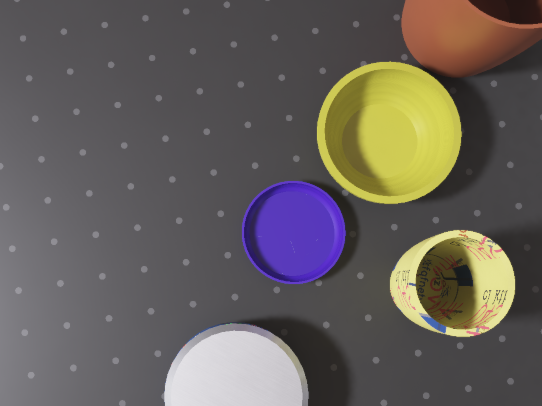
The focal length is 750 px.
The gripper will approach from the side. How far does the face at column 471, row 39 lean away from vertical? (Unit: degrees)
1
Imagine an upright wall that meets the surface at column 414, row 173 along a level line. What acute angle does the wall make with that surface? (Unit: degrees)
43
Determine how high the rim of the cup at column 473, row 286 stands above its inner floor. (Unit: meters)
0.082
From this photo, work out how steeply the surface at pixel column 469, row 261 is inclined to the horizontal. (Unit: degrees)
84
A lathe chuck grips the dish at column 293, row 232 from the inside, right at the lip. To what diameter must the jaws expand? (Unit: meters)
0.062
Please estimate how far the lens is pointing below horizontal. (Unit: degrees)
82
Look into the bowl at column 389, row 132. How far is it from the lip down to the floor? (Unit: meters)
0.026
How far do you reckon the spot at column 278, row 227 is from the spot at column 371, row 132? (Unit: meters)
0.086
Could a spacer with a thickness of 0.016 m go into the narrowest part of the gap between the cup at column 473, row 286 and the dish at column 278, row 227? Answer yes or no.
yes
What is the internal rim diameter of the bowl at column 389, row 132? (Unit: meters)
0.079
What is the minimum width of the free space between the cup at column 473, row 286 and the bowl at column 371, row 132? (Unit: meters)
0.027
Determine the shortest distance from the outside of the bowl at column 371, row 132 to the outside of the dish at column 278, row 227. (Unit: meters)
0.011
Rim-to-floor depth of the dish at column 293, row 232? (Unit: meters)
0.009
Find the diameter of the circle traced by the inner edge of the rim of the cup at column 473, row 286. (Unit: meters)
0.049
